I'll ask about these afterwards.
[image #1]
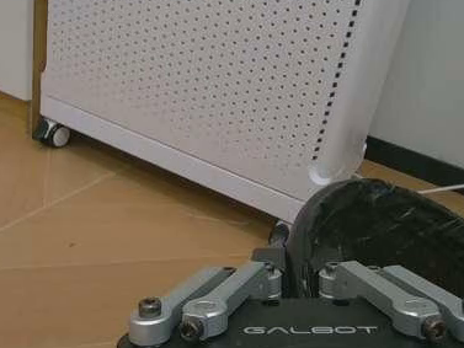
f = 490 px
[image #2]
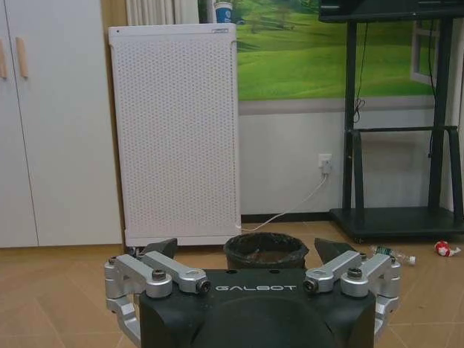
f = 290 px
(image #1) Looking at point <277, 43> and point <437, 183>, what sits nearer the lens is point <277, 43>.
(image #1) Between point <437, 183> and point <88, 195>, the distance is 76.5 cm.
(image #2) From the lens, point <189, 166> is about 135.2 cm away.
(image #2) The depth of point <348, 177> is 174.0 cm.
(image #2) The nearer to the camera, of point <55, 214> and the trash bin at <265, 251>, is the trash bin at <265, 251>.
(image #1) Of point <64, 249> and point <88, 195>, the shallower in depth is point <64, 249>.
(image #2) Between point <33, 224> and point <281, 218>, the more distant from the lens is point <281, 218>.
